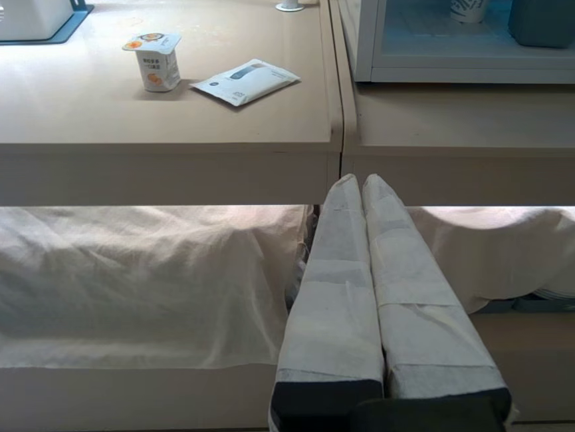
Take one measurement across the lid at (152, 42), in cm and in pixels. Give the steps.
Physical size ~ 6.3 cm
Edge pixels: (129, 40), (176, 44)
Apparent size = sqrt((176 - 129)**2 + (44 - 40)**2) = 47 px
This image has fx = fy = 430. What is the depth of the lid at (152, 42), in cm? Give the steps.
Depth = focal length * physical size / apparent size = 430 * 6.3 / 47 = 57.6 cm
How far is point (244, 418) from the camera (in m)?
1.020
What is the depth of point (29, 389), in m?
0.894
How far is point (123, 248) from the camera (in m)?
0.802
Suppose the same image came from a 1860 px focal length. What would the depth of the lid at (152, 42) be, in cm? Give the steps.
Depth = focal length * physical size / apparent size = 1860 * 6.3 / 47 = 249.3 cm
